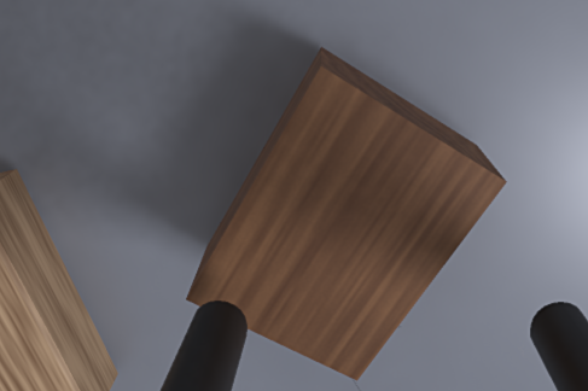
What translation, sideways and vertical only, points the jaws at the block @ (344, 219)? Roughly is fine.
For a straight-on approach to the block @ (344, 219), shift the end effector 0.01 metres left and 0.02 metres up.

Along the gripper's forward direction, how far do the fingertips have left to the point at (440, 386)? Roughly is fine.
Depth-wise, along the approach, the point at (440, 386) lies in front of the fingers by 0.05 metres.

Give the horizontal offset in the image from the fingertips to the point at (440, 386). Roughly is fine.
The side-to-side move that centers the gripper on the point at (440, 386) is 0.02 metres right.

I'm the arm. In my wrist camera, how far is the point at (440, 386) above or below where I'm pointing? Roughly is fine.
To bring the jaws onto the point at (440, 386) vertically in the wrist view, the gripper should travel 0.05 metres down.

